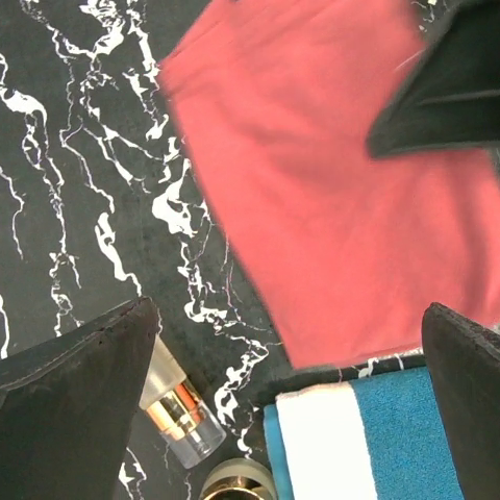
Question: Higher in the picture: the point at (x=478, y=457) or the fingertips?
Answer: The fingertips are higher in the picture.

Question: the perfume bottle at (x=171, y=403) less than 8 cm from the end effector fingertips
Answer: nope

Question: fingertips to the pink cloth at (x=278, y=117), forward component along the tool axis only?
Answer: 194 mm ahead.

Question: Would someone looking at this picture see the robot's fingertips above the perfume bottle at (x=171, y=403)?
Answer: Yep.

